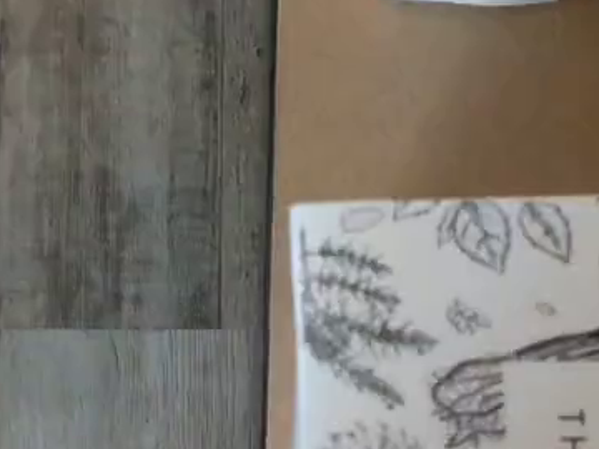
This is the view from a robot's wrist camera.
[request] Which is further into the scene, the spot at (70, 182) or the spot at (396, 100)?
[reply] Looking at the spot at (70, 182) and the spot at (396, 100), the one further back is the spot at (70, 182).
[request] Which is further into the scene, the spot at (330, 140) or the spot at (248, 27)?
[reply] Looking at the spot at (330, 140) and the spot at (248, 27), the one further back is the spot at (248, 27).
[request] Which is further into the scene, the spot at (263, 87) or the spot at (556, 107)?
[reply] Looking at the spot at (263, 87) and the spot at (556, 107), the one further back is the spot at (263, 87).
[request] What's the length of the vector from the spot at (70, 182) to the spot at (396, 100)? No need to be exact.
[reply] Between the spot at (70, 182) and the spot at (396, 100), the distance is 137 mm.
